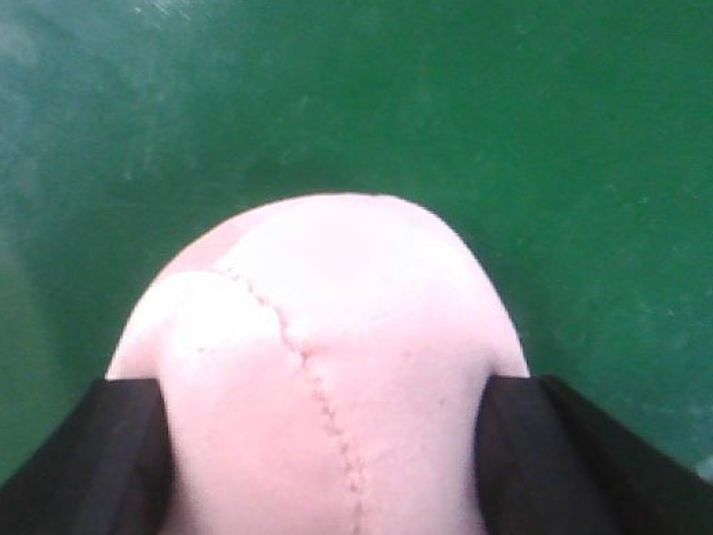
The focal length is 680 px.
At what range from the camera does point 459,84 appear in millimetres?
144

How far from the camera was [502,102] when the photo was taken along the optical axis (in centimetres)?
14.5

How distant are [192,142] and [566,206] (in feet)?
0.264

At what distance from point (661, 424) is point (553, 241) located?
4.5 cm

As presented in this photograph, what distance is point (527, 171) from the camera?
0.147m

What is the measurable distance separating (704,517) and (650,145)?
95 mm

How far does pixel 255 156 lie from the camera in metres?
0.144

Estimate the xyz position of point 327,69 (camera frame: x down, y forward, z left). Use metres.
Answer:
(-0.042, 0.143, 0.006)

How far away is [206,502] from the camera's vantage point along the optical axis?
100 millimetres

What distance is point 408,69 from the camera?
14.4cm

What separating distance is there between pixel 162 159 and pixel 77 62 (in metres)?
0.027

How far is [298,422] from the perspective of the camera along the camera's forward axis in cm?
9.5

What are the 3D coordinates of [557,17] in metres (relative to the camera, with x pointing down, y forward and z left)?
(-0.053, 0.145, -0.042)

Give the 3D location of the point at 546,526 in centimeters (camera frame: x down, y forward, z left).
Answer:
(2.9, 7.9, -2.1)

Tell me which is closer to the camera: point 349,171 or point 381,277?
point 381,277

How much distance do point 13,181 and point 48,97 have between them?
19mm

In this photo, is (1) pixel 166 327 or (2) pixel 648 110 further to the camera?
(2) pixel 648 110

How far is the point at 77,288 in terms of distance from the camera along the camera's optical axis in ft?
0.470

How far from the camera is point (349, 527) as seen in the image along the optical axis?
9.6 centimetres

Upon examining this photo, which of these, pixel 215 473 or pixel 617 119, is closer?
pixel 215 473

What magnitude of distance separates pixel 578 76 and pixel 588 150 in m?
0.016
